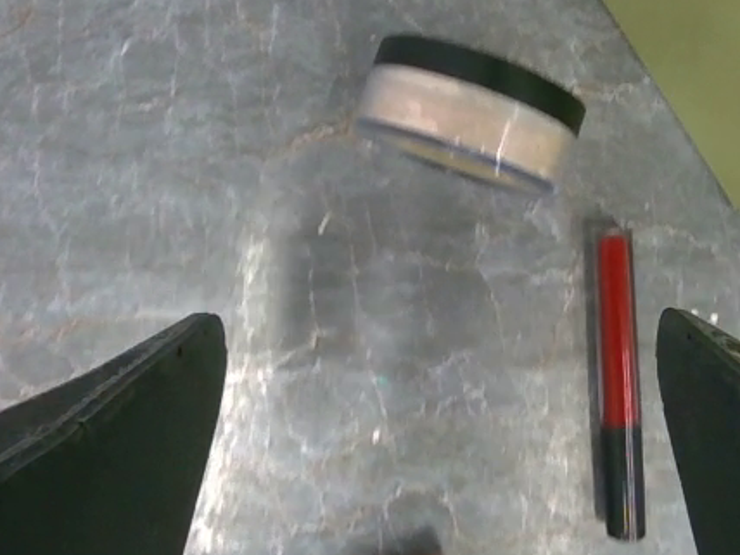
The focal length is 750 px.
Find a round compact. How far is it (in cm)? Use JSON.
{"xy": [459, 106], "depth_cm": 18.7}
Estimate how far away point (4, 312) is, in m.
0.236
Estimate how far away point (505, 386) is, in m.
0.251
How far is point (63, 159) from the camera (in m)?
0.236
